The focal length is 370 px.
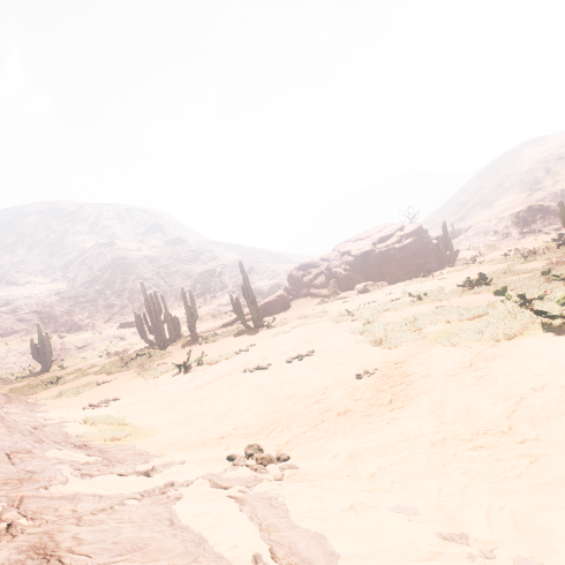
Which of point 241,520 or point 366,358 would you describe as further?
point 366,358

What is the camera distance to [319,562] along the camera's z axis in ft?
4.55

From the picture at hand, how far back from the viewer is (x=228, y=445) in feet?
12.7

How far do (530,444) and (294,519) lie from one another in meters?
2.08

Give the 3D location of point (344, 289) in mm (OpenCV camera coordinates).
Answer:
(4554, 638, 28424)

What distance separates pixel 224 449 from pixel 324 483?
1.77 metres

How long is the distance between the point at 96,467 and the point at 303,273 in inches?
1221

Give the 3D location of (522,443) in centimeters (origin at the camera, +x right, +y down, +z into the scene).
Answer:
(179, 122, 290)

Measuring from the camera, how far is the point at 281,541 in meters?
1.52

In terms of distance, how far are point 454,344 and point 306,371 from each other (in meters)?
2.61

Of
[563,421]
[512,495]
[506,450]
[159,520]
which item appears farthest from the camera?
[563,421]

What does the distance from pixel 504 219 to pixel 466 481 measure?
41.3 m

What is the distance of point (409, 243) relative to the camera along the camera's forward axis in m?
29.2

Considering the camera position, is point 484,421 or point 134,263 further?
point 134,263

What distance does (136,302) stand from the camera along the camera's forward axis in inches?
2338

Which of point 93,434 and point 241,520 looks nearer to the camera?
point 241,520

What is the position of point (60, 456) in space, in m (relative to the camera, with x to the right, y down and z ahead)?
(-1.61, 1.26, 2.52)

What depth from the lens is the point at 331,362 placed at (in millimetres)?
7309

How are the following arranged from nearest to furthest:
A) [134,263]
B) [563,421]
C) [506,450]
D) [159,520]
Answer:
[159,520], [506,450], [563,421], [134,263]

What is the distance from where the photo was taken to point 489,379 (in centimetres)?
438

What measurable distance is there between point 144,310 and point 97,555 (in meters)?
60.6

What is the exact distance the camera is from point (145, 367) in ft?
44.5

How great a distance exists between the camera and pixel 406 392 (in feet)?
15.2
